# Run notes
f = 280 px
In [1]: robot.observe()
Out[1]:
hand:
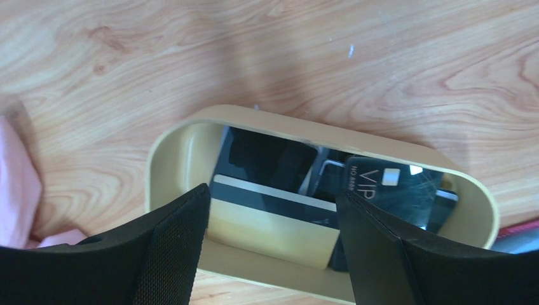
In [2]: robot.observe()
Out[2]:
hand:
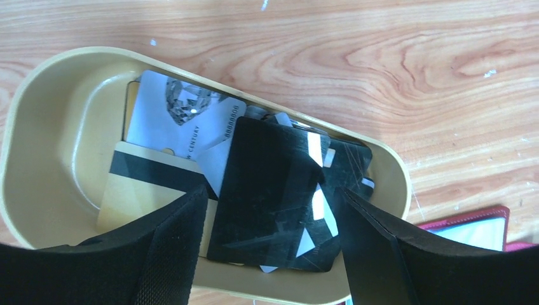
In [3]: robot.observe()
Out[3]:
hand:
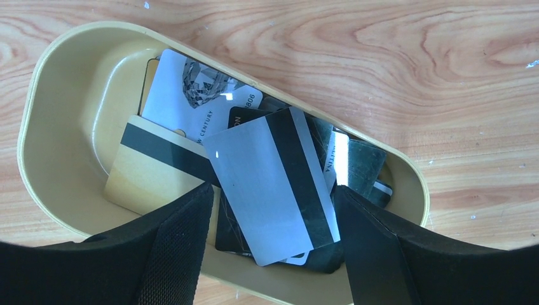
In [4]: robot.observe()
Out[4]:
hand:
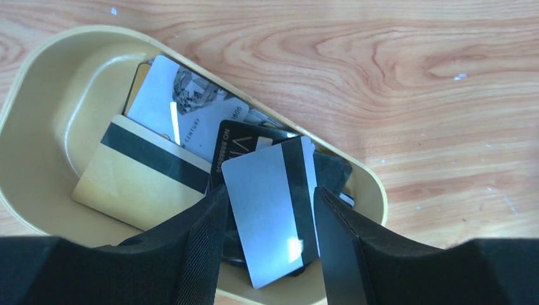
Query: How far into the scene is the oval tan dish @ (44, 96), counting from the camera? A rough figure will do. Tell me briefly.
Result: 14 cm.
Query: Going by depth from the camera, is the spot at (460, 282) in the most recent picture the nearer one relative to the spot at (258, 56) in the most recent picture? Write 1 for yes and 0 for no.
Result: 1
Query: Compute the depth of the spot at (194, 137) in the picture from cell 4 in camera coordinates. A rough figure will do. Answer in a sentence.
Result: The depth is 15 cm.
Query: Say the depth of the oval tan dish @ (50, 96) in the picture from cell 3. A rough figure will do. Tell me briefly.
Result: Roughly 12 cm.
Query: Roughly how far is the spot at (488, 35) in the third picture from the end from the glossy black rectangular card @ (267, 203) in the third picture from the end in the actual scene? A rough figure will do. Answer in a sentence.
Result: It's about 19 cm.
